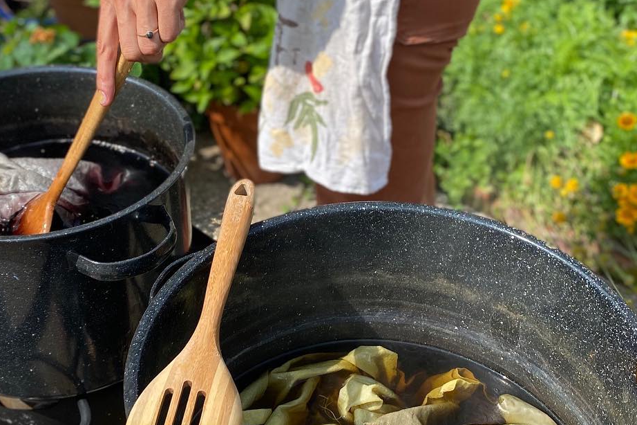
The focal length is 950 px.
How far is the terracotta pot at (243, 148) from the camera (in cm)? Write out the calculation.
Edge pixels: (228, 105), (257, 183)
Physical size ≈ 30.4 cm
Size in pixels = √((257 − 228)² + (183 − 105)²) = 83 px
Depth = focal length × physical size ÷ size in pixels = 950 × 30.4 ÷ 83 = 348.0 cm
